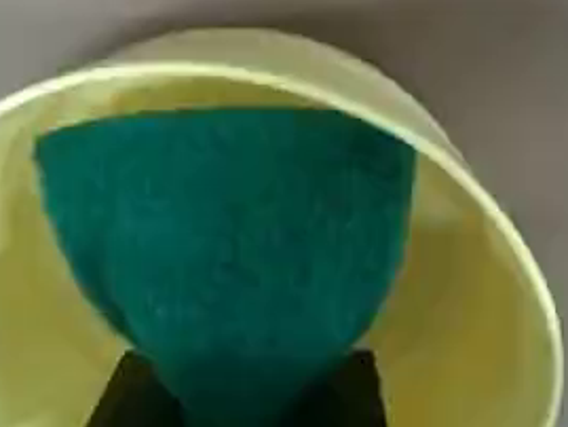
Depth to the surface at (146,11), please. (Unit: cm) Approximately 15.9 centimetres.
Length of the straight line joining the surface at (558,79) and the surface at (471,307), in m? Around 0.048 metres, point to point.
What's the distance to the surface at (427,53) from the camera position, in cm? The depth is 15.7 centimetres.
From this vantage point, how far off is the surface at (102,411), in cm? I'd estimate 12.4 centimetres.
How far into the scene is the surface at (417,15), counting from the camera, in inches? That's 6.0 inches.
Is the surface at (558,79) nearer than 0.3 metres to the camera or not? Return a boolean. true
